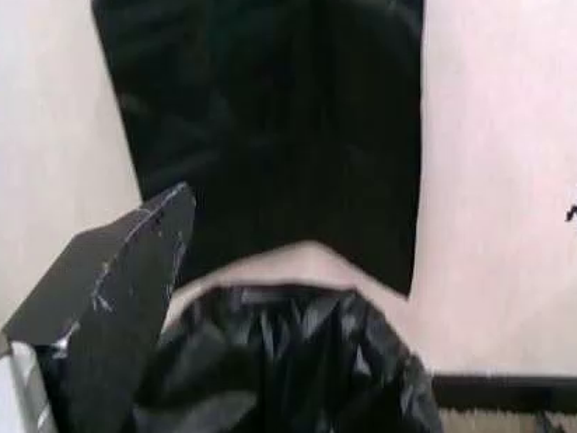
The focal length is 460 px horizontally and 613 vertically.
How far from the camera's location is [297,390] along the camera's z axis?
0.391 metres

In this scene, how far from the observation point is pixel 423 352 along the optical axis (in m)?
0.594

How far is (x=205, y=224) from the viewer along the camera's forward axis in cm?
49.9

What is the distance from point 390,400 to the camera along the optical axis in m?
0.355
